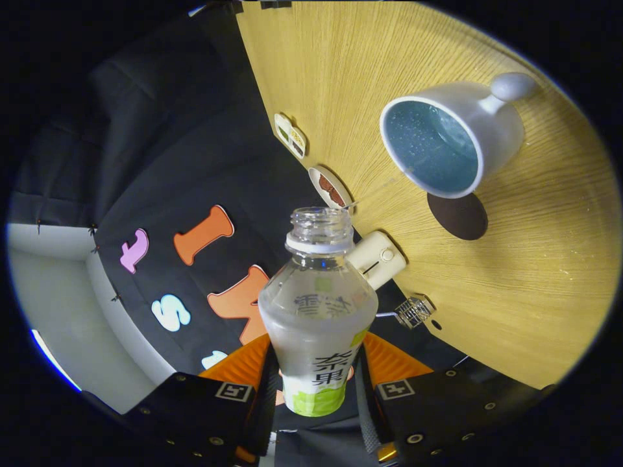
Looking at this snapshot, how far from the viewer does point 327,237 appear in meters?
0.090

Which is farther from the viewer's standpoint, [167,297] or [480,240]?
[167,297]

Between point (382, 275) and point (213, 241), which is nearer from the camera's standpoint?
point (382, 275)

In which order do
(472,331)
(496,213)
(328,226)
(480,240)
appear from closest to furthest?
(328,226) → (496,213) → (480,240) → (472,331)

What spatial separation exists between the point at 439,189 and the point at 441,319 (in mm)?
609

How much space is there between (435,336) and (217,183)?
1.209 meters

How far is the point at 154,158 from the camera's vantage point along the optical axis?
0.865 m

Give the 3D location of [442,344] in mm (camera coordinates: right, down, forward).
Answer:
(580, 557, 687)

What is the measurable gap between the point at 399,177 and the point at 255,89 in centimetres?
105.0

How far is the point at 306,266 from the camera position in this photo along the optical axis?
94 mm

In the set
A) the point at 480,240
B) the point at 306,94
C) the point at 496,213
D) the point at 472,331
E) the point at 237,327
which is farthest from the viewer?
the point at 237,327

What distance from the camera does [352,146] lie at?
13.48 inches

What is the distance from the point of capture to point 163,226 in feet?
2.792

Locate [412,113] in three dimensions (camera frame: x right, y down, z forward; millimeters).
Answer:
(77, -109, 127)

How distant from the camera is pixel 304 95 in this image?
0.314m

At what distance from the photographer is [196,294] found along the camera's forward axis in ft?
2.620

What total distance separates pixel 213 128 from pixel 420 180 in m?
1.095

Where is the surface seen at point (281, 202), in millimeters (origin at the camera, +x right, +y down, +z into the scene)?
(-114, -137, 810)

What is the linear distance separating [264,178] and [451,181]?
78.7 centimetres

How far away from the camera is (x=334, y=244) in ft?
0.295

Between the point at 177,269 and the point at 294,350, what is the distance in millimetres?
956

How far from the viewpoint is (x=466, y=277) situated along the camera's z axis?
0.958 ft

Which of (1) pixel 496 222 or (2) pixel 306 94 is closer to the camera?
(1) pixel 496 222
